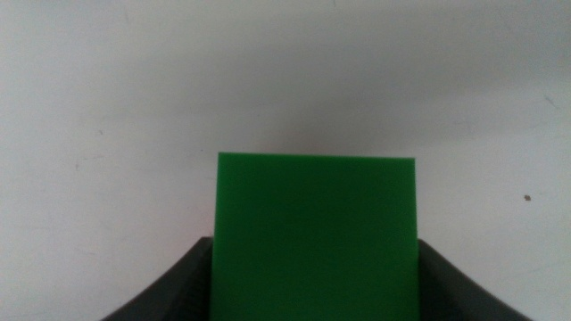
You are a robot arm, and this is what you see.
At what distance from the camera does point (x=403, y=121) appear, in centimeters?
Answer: 22.0 cm
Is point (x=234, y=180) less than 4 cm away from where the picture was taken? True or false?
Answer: False
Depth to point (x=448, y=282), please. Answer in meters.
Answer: 0.091 m
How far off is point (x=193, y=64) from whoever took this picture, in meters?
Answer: 0.221 m
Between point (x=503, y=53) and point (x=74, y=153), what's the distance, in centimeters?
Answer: 24.4 cm
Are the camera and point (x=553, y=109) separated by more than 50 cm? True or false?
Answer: False
